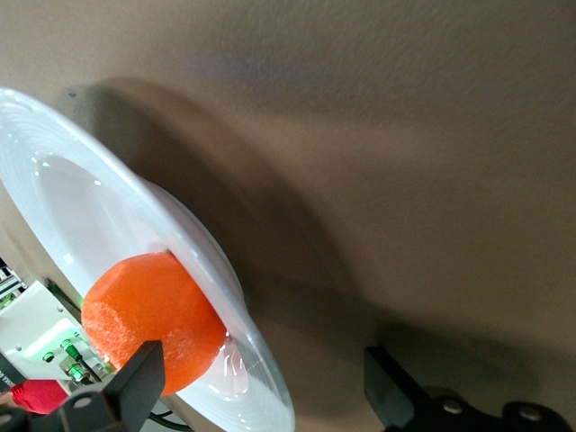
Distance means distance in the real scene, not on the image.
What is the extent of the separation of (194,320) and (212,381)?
73mm

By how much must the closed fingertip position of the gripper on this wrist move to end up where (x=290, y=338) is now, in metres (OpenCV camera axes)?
(0.011, 0.000, 0.008)

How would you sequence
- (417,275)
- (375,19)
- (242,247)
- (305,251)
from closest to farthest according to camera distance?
(375,19) → (417,275) → (305,251) → (242,247)

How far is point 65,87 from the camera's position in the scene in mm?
172

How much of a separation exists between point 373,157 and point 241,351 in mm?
93

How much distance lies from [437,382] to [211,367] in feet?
0.45

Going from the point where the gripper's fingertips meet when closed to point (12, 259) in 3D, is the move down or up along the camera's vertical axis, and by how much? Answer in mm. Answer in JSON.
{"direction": "down", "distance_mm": 41}

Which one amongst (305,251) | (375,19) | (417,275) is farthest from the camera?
(305,251)

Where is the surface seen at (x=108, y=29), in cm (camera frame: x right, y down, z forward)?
(-6.6, -6.9, 12.6)

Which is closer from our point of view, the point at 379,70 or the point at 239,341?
the point at 379,70

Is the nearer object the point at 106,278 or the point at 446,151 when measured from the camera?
the point at 446,151

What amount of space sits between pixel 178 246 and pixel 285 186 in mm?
40

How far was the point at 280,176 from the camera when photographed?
0.11m

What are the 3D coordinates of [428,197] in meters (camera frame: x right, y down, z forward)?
(0.034, -0.005, 0.086)

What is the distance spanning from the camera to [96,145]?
0.11 metres

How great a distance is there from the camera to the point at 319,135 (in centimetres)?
9.6

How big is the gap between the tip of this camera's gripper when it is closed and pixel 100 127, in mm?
134

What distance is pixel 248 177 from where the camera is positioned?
4.89 inches

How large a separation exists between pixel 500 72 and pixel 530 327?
64 millimetres

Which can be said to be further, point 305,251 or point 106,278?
point 106,278

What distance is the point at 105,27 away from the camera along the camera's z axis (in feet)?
0.41

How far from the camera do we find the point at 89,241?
224mm

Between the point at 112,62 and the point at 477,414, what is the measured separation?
0.574 ft

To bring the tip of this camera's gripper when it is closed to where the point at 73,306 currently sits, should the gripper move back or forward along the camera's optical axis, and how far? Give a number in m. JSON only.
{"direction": "forward", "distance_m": 0.468}

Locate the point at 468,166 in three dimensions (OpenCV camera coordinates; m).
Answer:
(0.039, -0.011, 0.076)

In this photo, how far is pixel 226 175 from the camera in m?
0.13

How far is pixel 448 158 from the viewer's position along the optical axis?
78 mm
